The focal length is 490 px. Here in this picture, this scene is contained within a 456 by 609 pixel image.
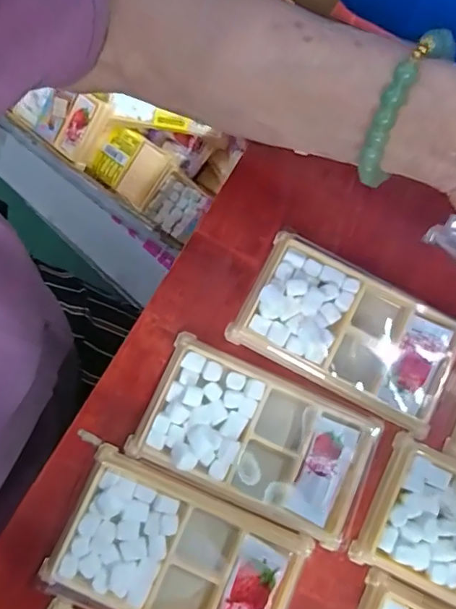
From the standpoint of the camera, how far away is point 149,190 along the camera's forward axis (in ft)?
1.80

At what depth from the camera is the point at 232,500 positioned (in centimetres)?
28.7

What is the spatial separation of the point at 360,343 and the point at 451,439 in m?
0.08

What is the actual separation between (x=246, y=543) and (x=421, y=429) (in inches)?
4.93

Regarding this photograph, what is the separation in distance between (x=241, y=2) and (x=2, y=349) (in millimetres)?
244

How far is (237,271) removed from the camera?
1.049 ft

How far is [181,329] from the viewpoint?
0.31m

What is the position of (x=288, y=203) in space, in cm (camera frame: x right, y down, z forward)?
(4.2, -6.9, 33.5)

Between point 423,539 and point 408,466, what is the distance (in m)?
0.04

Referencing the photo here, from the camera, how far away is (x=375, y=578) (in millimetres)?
282

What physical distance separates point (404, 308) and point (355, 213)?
72 mm

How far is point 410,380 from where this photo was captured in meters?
0.30

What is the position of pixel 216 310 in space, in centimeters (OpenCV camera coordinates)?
(-0.7, 0.4, 31.4)

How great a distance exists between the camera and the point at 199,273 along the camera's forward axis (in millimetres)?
319

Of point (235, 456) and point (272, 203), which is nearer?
point (235, 456)

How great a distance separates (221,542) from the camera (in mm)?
297

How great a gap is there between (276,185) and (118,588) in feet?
0.88

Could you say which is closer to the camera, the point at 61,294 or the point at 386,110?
the point at 386,110

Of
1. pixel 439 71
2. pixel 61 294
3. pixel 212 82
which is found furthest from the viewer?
pixel 61 294

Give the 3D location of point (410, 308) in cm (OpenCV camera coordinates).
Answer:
(11.6, 0.3, 30.7)

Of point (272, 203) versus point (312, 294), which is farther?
point (272, 203)

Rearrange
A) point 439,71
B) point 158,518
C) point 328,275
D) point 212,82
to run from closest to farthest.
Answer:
point 439,71, point 212,82, point 158,518, point 328,275

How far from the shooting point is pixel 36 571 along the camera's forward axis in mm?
280
